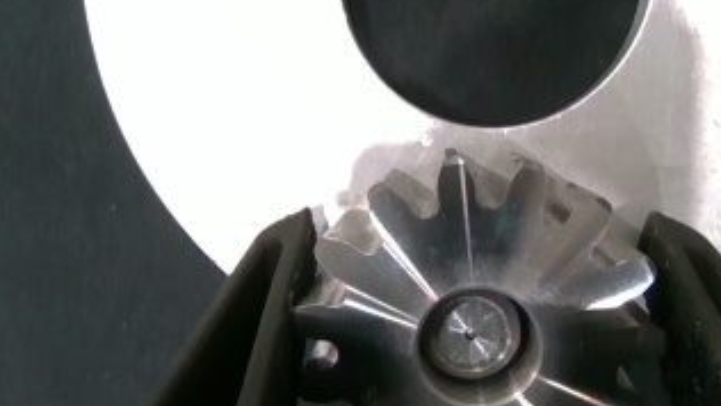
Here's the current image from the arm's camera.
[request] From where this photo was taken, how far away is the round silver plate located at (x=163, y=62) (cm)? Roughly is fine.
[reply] 13
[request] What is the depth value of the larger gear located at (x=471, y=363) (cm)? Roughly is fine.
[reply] 10
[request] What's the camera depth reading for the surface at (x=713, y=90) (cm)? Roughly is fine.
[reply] 12
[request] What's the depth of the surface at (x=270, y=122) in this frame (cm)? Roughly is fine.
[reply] 12
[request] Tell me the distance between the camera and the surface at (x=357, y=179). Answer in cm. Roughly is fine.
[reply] 12
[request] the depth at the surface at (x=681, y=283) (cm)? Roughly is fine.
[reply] 10
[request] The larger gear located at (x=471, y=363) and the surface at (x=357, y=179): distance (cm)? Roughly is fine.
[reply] 4
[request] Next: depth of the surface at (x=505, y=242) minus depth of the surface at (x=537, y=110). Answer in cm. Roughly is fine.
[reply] -2
